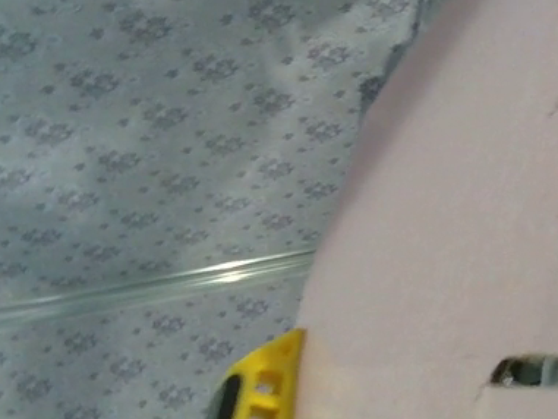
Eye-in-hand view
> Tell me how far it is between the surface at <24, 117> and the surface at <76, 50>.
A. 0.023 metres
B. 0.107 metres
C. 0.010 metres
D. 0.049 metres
B.
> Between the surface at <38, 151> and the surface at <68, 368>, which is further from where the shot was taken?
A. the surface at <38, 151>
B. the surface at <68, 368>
B.
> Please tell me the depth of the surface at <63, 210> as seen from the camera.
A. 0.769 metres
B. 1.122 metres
A.
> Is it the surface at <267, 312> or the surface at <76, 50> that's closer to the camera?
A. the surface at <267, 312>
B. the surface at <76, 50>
B.
